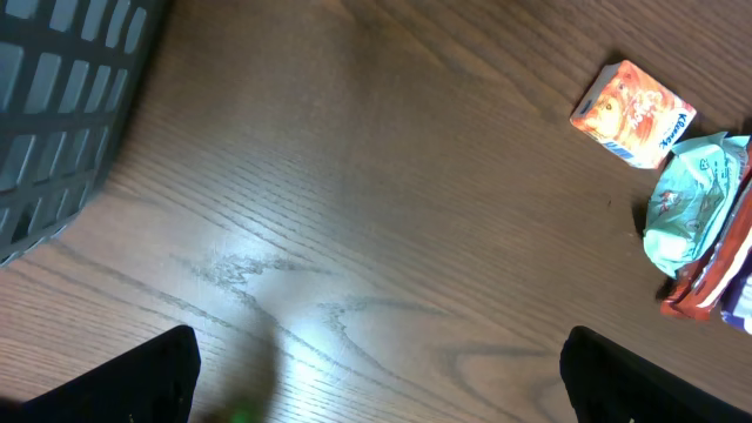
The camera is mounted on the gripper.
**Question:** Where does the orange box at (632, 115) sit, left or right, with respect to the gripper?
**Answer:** right

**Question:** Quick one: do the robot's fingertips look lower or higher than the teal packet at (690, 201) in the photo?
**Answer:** lower

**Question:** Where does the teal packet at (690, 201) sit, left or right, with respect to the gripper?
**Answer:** right

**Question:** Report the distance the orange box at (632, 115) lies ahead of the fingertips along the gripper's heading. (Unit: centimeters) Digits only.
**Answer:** 21.6

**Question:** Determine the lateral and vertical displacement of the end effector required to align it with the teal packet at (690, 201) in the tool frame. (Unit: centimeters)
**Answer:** right: 25.1, then down: 5.4

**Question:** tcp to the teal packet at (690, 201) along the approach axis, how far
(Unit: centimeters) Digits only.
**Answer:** 20.7

